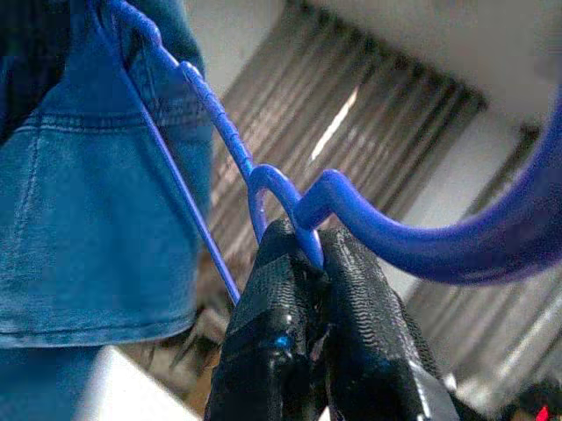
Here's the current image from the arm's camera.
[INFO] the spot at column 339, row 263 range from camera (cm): 7
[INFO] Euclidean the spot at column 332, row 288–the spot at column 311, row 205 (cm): 2
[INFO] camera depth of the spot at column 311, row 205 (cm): 7
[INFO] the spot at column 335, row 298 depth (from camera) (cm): 6
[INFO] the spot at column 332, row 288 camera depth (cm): 7
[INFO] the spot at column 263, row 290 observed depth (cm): 6
